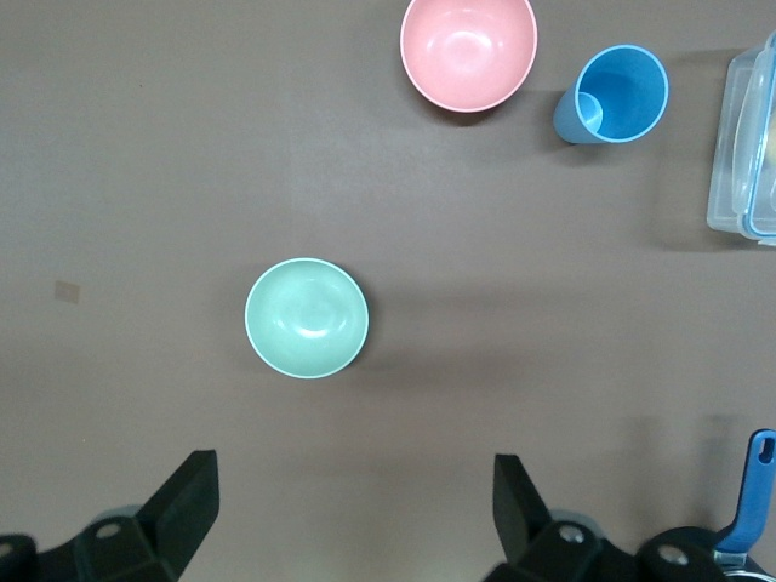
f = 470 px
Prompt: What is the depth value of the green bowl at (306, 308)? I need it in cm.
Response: about 55.6 cm

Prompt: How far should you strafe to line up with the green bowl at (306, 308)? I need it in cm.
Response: left: 8.6 cm

